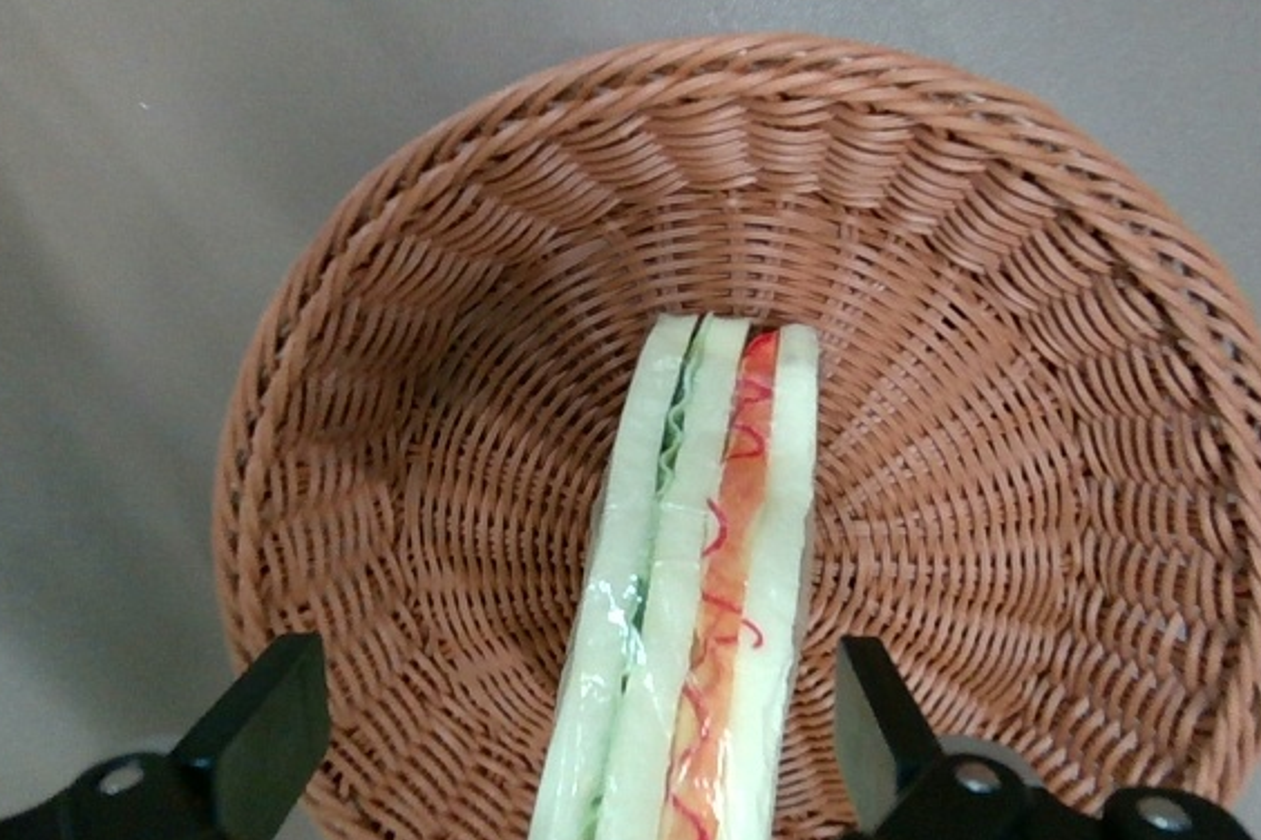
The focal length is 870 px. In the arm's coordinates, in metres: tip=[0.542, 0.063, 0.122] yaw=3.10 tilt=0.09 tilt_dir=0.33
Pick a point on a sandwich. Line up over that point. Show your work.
Sandwich: pixel (689, 606)
Spot straight below the gripper: (615, 554)
Error right in the image ≈ 0.018 m
Error up in the image ≈ -0.009 m
Image right, in the arm's axes = (cos(yaw), sin(yaw)) = (cos(3.10), sin(3.10)) = (-0.999, 0.042)
Image up, in the arm's axes = (-sin(yaw), cos(yaw)) = (-0.042, -0.999)
Move = error right * image right + error up * image up = 0.018 * (-0.999, 0.042) + (-0.009) * (-0.042, -0.999) = (-0.018, 0.010) m
Goal = tip + move = (0.542, 0.063) + (-0.018, 0.010) = (0.524, 0.073) m
Length of the move = sqrt((-0.018)^2 + 0.010^2) = 0.021 m
Lined up before the move (within 0.02 m)? 0.021 >= 0.02, so no
